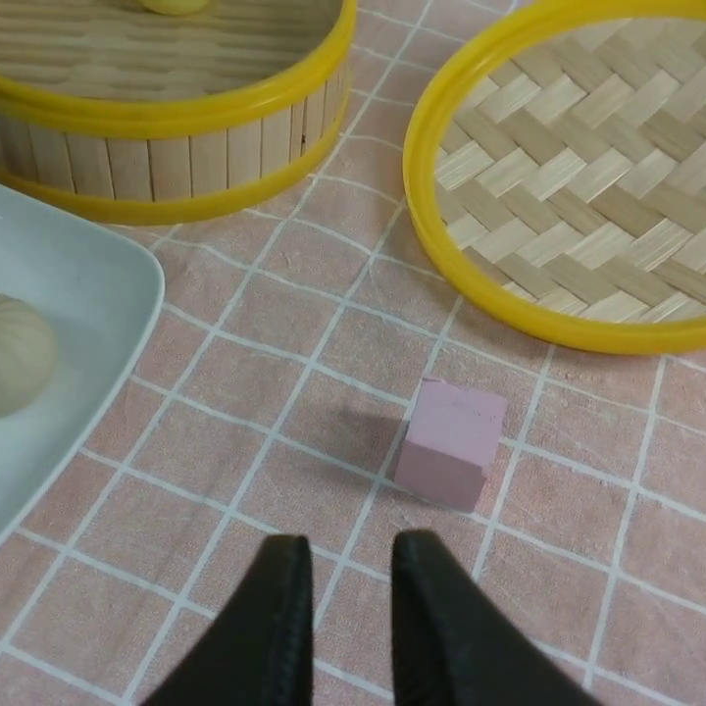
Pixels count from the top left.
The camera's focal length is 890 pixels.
- How broad is the pink cube at (456, 418)?
- 3.4 cm.
- I want to know how far the pink cube at (456, 418) is from the basket at (151, 119).
Options: 13.2 cm | 19.3 cm
- 19.3 cm
- Tell me which of the pink cube at (456, 418) and the basket at (151, 119) sits nearer to the lens.
Options: the pink cube | the basket
- the pink cube
